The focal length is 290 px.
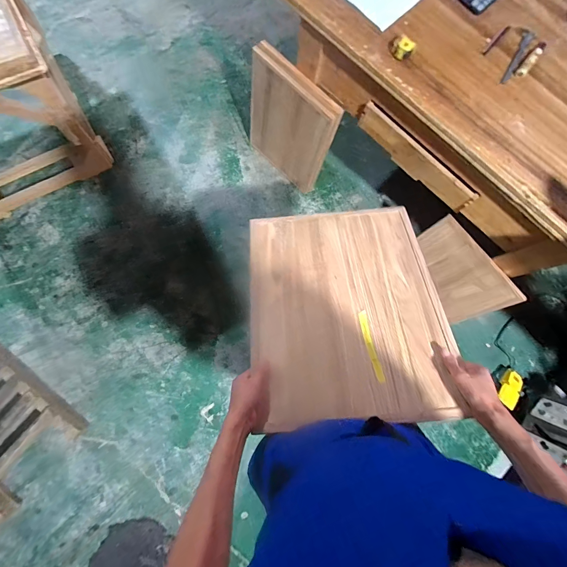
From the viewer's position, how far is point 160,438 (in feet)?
4.415

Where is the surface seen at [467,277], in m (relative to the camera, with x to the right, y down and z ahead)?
(0.790, -0.025, 1.245)

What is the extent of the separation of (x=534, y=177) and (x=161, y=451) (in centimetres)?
178.5

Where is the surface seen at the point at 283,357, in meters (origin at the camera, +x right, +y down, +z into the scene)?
(0.000, 0.157, 0.615)

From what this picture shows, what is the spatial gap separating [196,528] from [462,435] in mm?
447

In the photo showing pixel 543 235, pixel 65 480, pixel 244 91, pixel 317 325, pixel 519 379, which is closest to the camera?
pixel 317 325

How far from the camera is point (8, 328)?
136.0cm

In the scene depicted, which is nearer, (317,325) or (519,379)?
(317,325)

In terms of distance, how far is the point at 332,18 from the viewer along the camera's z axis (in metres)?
0.952

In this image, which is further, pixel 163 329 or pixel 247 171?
pixel 247 171

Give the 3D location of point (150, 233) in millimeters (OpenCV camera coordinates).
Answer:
(-701, -263, 1534)

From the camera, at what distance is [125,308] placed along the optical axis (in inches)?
56.28

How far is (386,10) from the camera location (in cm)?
95.8

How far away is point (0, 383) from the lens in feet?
4.199

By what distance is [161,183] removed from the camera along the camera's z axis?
160.0 centimetres

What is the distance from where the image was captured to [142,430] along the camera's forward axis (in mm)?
1344

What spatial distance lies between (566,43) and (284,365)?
1466 millimetres

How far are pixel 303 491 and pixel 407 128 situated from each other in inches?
44.17

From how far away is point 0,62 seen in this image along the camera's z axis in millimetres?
840

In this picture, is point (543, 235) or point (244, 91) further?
point (244, 91)

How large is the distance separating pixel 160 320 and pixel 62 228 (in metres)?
0.711

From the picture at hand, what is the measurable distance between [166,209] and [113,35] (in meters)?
1.185

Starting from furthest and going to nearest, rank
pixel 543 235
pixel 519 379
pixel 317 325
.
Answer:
pixel 519 379
pixel 543 235
pixel 317 325
